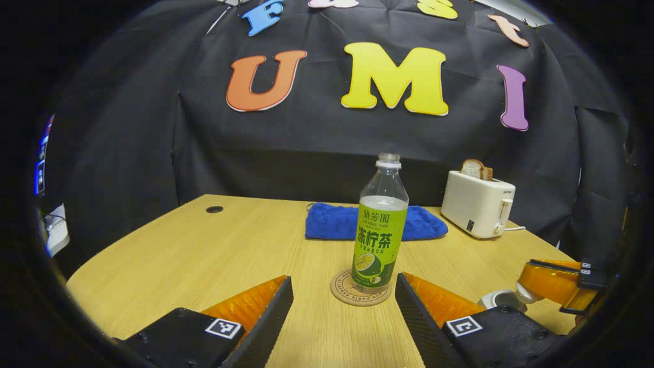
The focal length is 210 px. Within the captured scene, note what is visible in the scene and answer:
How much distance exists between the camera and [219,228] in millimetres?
396

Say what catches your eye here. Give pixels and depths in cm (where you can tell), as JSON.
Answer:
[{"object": "teapot", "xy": [497, 298]}, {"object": "coaster", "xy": [354, 291], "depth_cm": 22.7}, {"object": "water bottle", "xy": [379, 231]}]

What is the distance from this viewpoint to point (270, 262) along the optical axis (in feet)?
0.968

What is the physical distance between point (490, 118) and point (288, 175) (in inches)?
28.22

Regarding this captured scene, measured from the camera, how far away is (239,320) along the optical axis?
0.074 meters

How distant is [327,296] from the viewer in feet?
0.733

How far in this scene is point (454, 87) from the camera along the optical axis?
0.491 metres

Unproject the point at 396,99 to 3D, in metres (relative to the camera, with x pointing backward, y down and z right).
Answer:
(-0.536, -0.295, 0.202)

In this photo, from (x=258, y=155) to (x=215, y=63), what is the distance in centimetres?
50.9

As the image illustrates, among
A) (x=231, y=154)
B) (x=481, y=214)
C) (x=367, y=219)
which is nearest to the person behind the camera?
(x=367, y=219)

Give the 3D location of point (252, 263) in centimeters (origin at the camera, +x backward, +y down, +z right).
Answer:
(-28.7, 14.1, -12.2)

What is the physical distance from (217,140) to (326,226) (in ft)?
1.677

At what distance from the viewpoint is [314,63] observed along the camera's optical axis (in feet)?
1.850

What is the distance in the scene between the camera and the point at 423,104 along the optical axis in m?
0.522

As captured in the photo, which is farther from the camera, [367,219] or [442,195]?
[442,195]

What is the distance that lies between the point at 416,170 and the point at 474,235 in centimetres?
27.9

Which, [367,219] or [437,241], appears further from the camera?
[437,241]

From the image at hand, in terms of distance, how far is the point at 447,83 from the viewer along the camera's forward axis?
1.615ft
